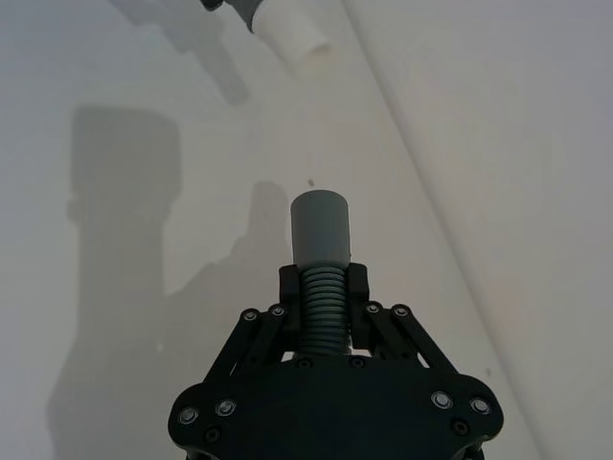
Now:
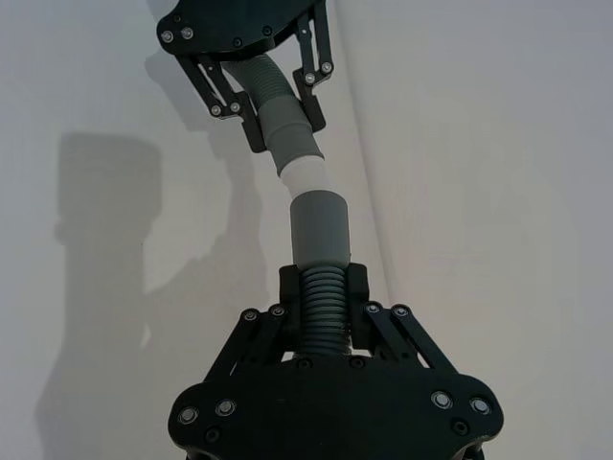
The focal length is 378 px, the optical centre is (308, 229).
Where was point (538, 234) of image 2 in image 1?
[557, 30]
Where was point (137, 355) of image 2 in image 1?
[142, 261]
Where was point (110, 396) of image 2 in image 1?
[128, 305]
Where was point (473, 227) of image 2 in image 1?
[479, 51]
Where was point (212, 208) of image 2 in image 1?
[174, 94]
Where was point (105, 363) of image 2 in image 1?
[111, 275]
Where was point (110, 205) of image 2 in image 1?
[53, 111]
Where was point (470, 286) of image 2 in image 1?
[488, 119]
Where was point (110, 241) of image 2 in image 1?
[69, 151]
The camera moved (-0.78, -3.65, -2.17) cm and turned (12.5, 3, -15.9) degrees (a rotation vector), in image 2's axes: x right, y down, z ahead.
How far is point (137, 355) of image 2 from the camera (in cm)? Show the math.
Match in image 1: (142, 261)
Lens distortion: small
Corrected for the turn = (142, 261) rotated by (-12.5, -3, 15.9) degrees = (98, 294)
Shift in y = 294 - 355 = -61 px
Pixels from centre = 294 - 229 = 65 px
Depth = (focal length * move down - pixels from centre * move ahead) / shift = (378 * (-3.65) - 65 * (-2.17)) / (-61) = (-1379.7 - (-141.05)) / (-61) = -1238.65 / (-61) = 20.3 cm
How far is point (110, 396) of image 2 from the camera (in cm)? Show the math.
Match in image 1: (128, 305)
Lens distortion: small
Corrected for the turn = (128, 305) rotated by (-12.5, -3, 15.9) degrees = (65, 337)
Shift in y = 337 - 396 = -59 px
Pixels from centre = 337 - 229 = 108 px
Depth = (focal length * move down - pixels from centre * move ahead) / shift = (378 * (-3.65) - 108 * (-2.17)) / (-59) = (-1379.7 - (-234.36)) / (-59) = -1145.34 / (-59) = 19.4 cm
